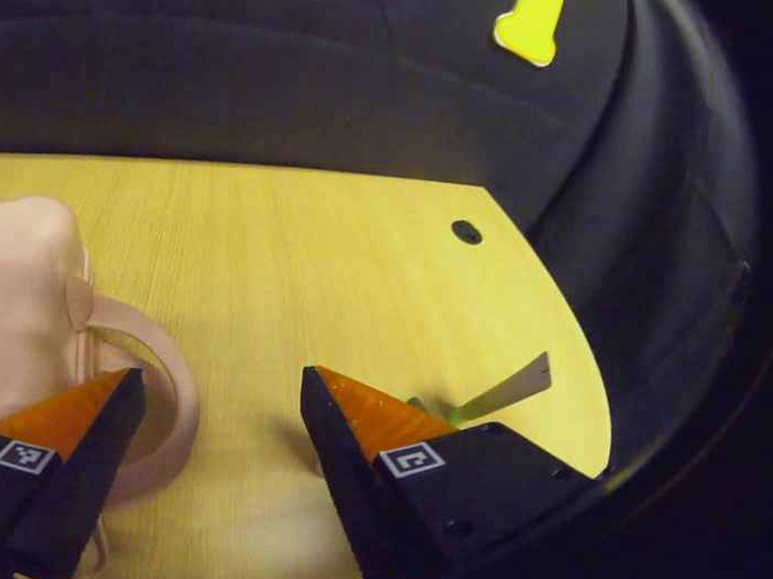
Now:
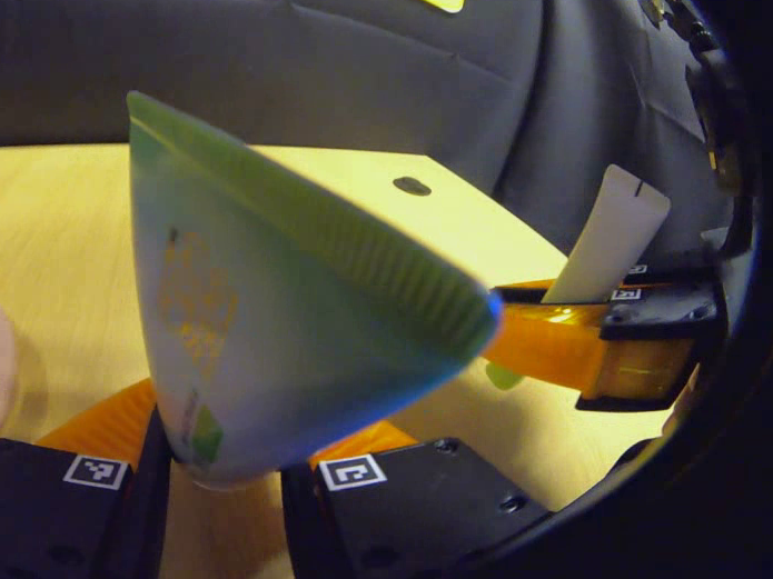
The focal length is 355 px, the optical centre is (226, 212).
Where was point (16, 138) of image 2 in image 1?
[113, 154]
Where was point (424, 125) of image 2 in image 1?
[489, 160]
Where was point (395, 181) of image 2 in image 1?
[452, 225]
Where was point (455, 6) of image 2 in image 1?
[545, 60]
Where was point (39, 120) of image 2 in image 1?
[139, 141]
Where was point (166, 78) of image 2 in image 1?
[269, 114]
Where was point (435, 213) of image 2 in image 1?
[477, 261]
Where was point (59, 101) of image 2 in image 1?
[162, 127]
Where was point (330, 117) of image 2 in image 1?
[408, 154]
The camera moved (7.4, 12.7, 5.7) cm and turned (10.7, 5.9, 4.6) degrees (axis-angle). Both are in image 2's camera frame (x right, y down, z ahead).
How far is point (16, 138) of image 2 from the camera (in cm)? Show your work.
In image 1: (113, 154)
Lens distortion: too large to triangulate
Depth ≈ 42.2 cm
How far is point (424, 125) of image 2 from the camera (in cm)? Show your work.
In image 1: (489, 160)
Lens distortion: too large to triangulate
Depth ≈ 50.2 cm
